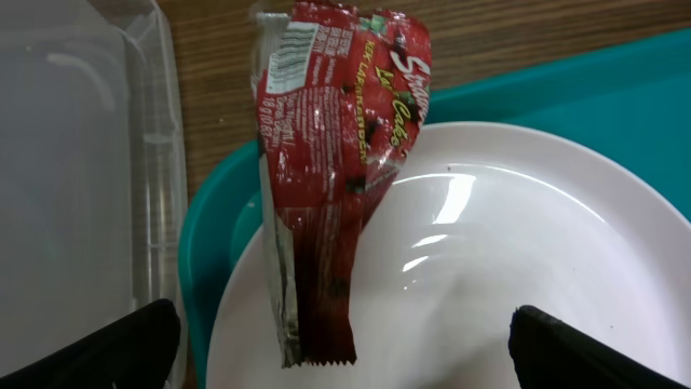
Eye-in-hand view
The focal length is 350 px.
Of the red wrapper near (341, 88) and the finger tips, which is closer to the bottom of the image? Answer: The finger tips
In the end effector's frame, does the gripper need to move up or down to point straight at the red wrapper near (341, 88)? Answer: Up
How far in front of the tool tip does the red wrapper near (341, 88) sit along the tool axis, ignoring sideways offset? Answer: About 2.1in
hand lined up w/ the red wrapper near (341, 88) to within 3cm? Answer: No
